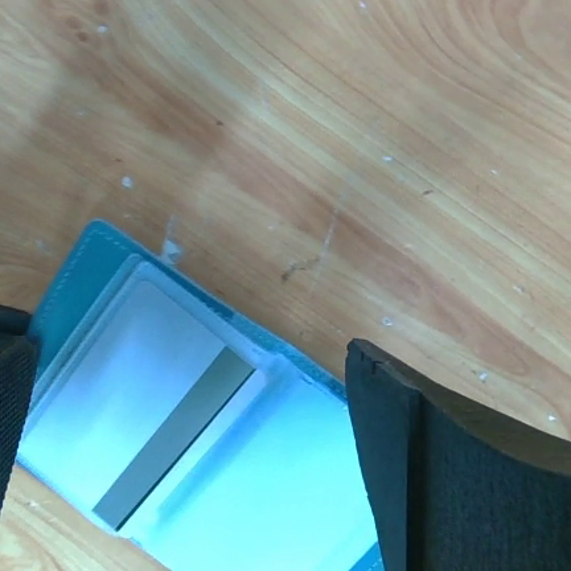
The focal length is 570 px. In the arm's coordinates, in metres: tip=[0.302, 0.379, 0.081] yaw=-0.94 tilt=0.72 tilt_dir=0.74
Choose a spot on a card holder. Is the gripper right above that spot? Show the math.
Card holder: at (187, 434)
Spot straight below the gripper: (205, 319)
Error right in the image ≈ -0.007 m
Error up in the image ≈ -0.042 m
Image right, in the arm's axes = (cos(yaw), sin(yaw)) = (cos(-0.94), sin(-0.94)) = (0.590, -0.808)
Image up, in the arm's axes = (-sin(yaw), cos(yaw)) = (0.808, 0.590)
Move = error right × image right + error up × image up = -0.007 × (0.590, -0.808) + (-0.042) × (0.808, 0.590) = (-0.038, -0.019) m
Goal = tip + move = (0.302, 0.379) + (-0.038, -0.019) = (0.264, 0.360) m
Distance to move = √((-0.038)² + (-0.019)²) = 0.042 m
Lined up (within 0.02 m)? 0.042 ≥ 0.02, so no
